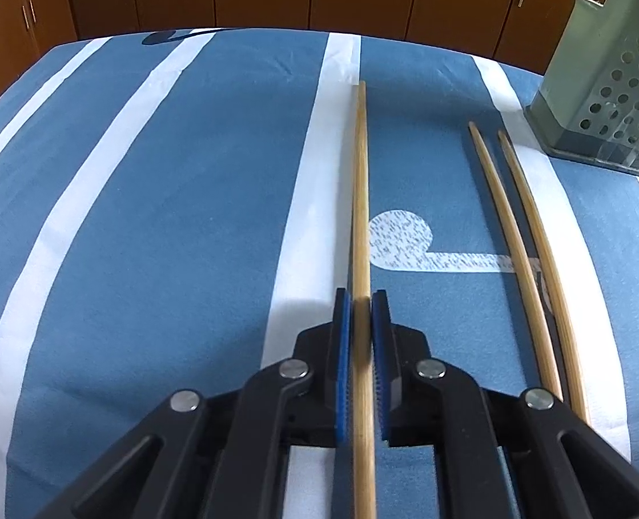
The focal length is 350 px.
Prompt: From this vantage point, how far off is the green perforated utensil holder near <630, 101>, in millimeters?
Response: Approx. 146 mm

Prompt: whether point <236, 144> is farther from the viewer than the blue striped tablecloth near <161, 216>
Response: Yes

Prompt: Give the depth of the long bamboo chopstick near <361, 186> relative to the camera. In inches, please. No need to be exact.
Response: Approx. 7 in

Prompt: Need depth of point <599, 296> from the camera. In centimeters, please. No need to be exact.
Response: Approx. 14 cm

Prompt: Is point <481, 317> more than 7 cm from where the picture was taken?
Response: Yes

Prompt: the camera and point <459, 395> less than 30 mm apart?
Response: No

